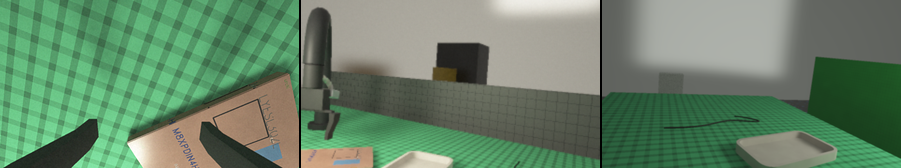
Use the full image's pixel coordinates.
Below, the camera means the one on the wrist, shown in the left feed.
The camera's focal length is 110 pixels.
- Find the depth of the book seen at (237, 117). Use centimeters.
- 13.4 cm
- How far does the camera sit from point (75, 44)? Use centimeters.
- 12.7 cm
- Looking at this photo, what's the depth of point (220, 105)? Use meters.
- 0.131 m
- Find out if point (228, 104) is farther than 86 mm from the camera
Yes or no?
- yes
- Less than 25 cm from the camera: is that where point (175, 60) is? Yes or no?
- yes
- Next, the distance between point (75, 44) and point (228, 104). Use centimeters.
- 19.1 cm
